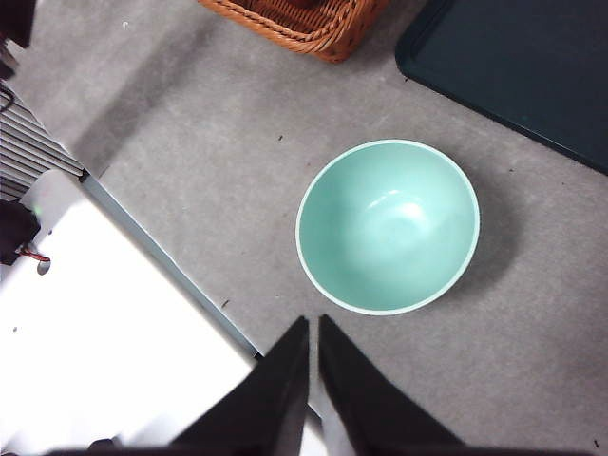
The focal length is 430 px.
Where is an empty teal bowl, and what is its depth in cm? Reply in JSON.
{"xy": [389, 227], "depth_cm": 33.3}
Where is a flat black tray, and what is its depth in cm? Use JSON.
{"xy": [517, 67], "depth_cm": 33.2}
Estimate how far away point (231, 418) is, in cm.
7.3
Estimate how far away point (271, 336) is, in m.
0.343
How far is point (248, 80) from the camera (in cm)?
43.5
